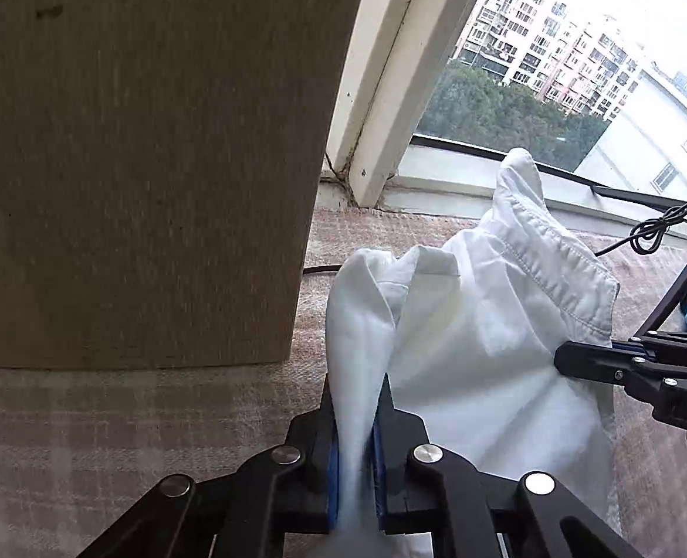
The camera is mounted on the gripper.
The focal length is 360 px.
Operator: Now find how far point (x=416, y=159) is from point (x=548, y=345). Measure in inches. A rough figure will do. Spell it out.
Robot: Six inches.
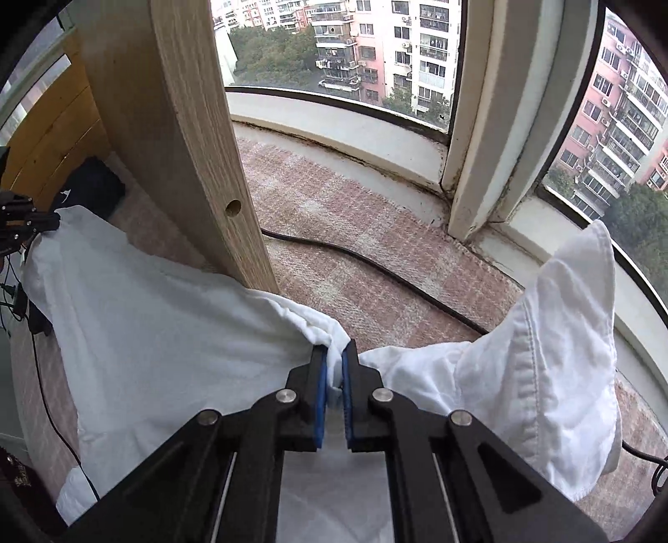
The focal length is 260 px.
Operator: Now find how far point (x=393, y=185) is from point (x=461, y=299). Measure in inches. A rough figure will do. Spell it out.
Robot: Three inches.
